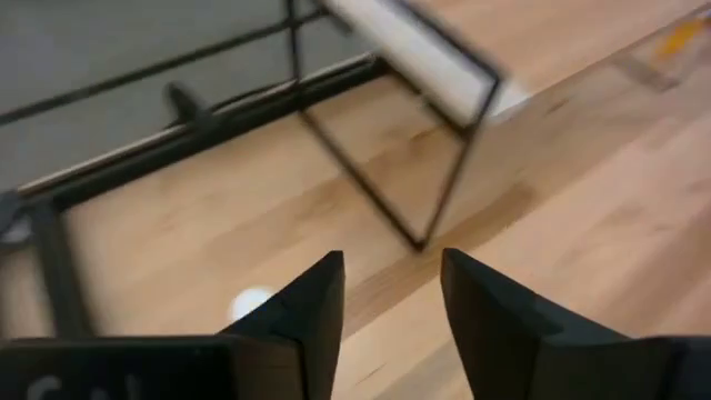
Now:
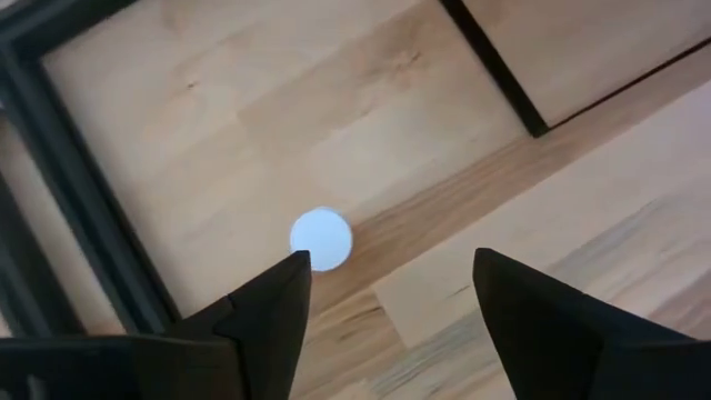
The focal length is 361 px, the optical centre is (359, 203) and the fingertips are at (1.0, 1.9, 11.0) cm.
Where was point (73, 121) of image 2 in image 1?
[75, 253]
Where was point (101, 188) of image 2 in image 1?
[84, 298]
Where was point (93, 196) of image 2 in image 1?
[78, 301]
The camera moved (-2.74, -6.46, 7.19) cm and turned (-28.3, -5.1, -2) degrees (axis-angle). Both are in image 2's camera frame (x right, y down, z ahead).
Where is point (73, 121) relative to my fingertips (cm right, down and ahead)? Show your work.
Match in image 1: (75, 253)
Lens distortion: small
Without the rotation = (75, 253) rotated by (28.3, 5.1, 2) degrees = (110, 61)
Parallax in y = 61 − 121 = -60 px
Pixels from centre = 61 − 203 = -142 px
Depth = (focal length × move down − pixels from centre × move ahead) ÷ parallax = (361 × (-6.46) − (-142) × 7.19) ÷ (-60) = (-2332.06 − (-1020.98)) ÷ (-60) = -1311.08 ÷ (-60) = 21.9 cm
Right of the camera ≈ -17.6 cm
Down from the camera ≈ -5.0 cm
From the fingertips = (right, down, depth) − fingertips = (-17.6, -5.0, 21.9) − (1.0, 1.9, 11.0) = (-18.6, -6.9, 10.9) cm
Between the fingers? no
